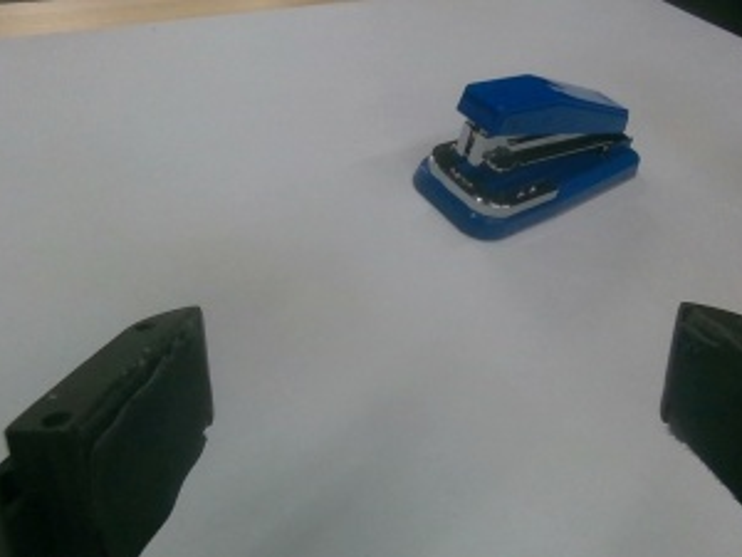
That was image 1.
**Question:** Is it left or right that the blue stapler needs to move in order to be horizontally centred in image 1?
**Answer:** Left

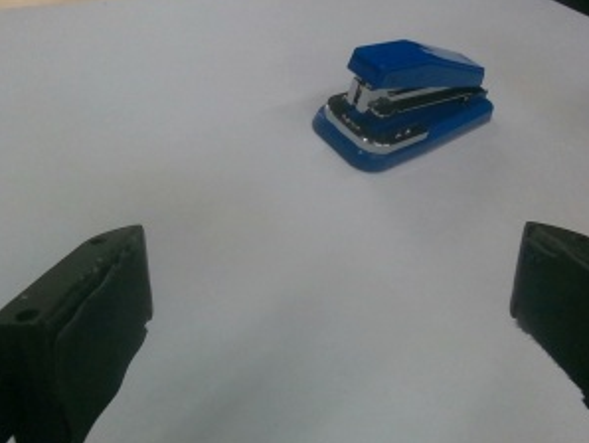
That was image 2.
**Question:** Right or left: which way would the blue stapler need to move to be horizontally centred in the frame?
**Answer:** Left

